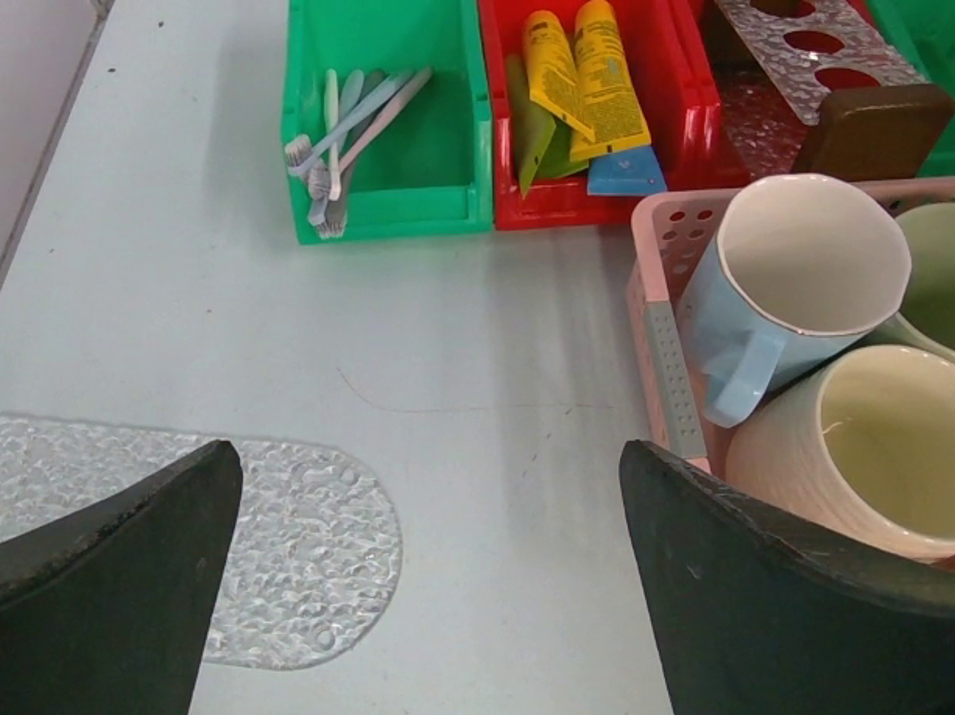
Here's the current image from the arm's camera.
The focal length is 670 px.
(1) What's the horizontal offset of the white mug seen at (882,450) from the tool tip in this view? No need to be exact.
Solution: 23 cm right
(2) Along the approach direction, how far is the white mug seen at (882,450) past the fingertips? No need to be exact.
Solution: around 10 cm
